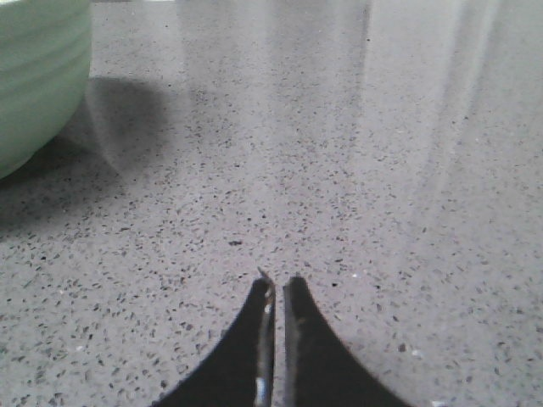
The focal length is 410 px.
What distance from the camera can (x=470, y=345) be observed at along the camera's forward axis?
0.487 feet

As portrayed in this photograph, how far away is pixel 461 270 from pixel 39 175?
0.224m

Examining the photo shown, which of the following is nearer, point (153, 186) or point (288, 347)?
point (288, 347)

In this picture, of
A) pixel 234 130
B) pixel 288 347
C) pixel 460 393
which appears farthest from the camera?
pixel 234 130

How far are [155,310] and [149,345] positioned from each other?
0.015 m

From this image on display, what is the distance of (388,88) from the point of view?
33.0cm

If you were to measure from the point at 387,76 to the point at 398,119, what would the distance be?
3.06 inches

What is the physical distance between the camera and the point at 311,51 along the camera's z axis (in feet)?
1.331

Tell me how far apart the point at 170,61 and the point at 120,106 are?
0.319ft

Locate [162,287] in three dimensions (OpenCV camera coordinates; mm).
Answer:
(-46, 38, 171)

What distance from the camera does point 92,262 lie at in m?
0.182

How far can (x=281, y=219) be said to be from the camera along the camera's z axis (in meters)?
0.204

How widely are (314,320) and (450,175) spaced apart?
0.175 metres

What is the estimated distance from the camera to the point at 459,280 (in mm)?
172

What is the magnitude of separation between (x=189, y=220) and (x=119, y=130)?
11.3 centimetres

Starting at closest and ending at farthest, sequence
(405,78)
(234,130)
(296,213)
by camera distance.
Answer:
(296,213)
(234,130)
(405,78)

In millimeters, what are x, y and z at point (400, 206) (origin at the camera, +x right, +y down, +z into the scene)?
(64, 6, 211)

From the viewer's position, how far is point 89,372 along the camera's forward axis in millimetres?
141

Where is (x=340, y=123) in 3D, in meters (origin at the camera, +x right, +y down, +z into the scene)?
(0.045, -0.049, 0.285)

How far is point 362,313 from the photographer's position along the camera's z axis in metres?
0.160

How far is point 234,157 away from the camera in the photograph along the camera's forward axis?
0.823ft

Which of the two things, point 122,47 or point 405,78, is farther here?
point 122,47

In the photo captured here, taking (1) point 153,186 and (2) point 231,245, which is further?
(1) point 153,186
